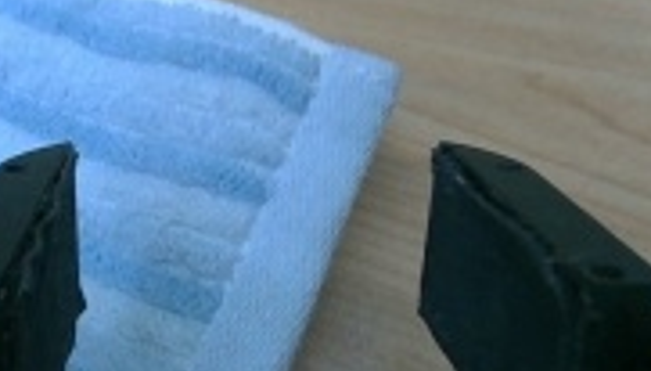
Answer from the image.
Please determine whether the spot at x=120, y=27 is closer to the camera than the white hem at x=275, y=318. Nope
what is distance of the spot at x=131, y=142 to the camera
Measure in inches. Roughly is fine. 5 in
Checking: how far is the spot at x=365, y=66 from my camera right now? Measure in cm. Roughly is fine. 13 cm
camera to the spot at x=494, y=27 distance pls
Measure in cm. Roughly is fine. 16 cm
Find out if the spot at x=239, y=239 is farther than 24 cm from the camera Nope
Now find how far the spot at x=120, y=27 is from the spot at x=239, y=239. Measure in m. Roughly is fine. 0.05 m
